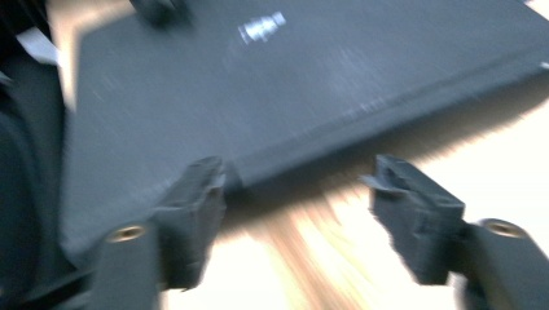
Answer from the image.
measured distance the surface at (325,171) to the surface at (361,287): 5.0cm
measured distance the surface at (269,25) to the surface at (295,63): 3.3cm
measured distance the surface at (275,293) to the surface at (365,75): 10.3cm
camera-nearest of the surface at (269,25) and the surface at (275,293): the surface at (275,293)
